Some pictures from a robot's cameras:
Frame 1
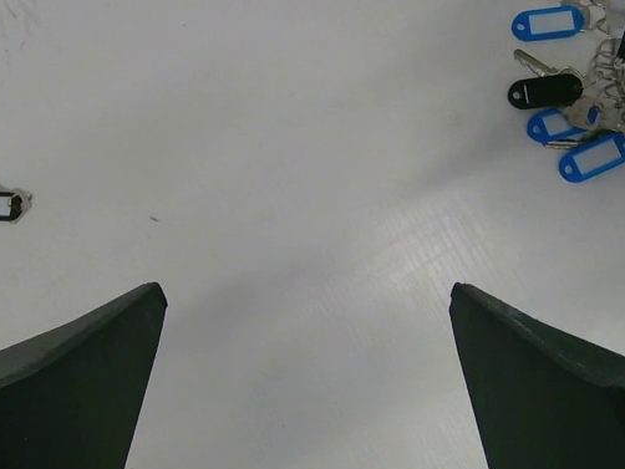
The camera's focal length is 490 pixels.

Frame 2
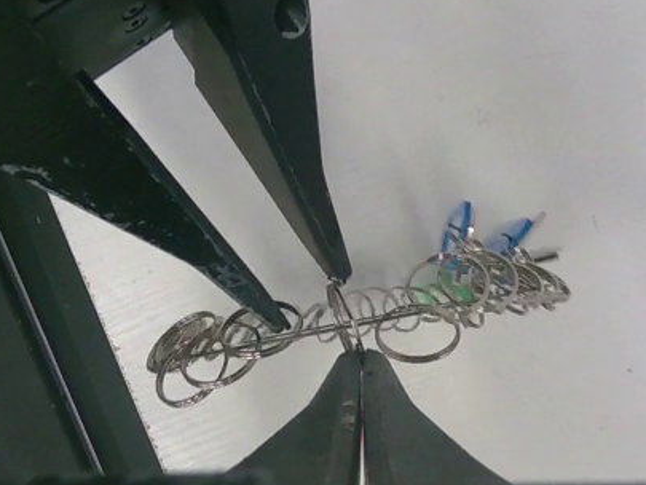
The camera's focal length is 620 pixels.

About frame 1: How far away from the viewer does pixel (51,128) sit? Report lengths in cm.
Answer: Approximately 36.6 cm.
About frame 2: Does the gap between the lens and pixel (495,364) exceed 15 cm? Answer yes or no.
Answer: Yes
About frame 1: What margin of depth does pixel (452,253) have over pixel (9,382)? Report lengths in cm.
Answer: Around 26.1 cm, I think.
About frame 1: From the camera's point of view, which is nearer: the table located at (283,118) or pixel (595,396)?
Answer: Pretty sure it's pixel (595,396).
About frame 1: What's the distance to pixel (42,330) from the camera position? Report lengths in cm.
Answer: It's about 35.1 cm away.
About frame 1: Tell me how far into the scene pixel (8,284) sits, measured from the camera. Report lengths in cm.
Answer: Maybe 35.6 cm.
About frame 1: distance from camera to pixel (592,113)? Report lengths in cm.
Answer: Approximately 33.6 cm.
